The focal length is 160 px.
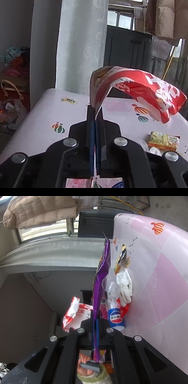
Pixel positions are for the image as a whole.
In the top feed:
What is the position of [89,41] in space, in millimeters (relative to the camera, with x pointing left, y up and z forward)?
(26, 303, 898)

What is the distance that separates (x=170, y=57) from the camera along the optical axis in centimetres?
135.5

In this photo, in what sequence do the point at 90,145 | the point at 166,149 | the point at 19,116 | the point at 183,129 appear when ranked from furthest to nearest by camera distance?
the point at 19,116 > the point at 183,129 > the point at 166,149 > the point at 90,145

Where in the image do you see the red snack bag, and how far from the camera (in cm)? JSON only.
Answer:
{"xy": [144, 94], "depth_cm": 13.0}

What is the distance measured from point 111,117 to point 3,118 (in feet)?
2.933

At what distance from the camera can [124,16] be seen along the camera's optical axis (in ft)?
4.823

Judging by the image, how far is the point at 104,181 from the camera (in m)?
0.307

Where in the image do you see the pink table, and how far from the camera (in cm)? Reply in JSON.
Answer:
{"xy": [49, 113], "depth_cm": 53.2}

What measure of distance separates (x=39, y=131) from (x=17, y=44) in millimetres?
1375

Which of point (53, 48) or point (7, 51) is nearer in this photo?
point (53, 48)

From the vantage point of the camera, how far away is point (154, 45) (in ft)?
4.475

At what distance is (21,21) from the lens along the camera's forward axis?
4.634 ft

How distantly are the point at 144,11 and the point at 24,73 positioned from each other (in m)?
1.229

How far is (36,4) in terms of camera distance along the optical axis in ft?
2.825

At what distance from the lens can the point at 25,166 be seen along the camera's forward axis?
66 mm

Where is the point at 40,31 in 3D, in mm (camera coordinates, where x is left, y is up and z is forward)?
(332, 382, 915)

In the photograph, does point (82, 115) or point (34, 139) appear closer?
point (34, 139)

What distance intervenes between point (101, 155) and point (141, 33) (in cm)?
104.6

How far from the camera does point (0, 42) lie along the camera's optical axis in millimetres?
1497
